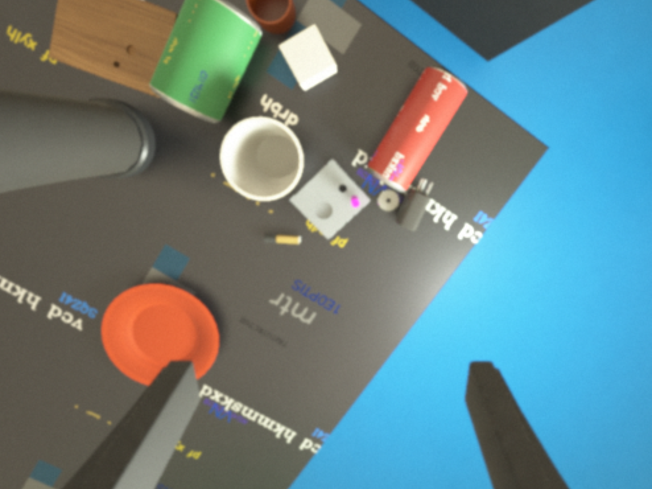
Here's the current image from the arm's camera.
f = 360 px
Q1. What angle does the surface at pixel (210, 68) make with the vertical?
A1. About 58°.

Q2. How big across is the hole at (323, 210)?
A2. About 2.1 cm.

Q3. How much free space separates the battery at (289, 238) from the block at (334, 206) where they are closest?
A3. About 2.7 cm.

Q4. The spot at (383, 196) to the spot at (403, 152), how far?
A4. About 7.3 cm.

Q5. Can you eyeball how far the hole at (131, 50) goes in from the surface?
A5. About 0.5 cm.

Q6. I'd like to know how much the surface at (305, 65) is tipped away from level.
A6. About 0°.

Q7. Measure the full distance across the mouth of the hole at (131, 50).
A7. About 1.1 cm.

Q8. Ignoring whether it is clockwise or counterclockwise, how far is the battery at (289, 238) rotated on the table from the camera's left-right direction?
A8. About 3°.

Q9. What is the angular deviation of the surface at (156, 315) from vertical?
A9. About 90°.

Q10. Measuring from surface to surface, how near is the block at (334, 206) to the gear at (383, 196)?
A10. About 1.0 cm.

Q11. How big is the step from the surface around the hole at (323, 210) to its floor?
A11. About 0.4 cm.

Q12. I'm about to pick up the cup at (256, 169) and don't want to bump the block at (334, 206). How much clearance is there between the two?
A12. About 1.6 cm.

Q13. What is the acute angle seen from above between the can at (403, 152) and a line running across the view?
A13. About 60°.

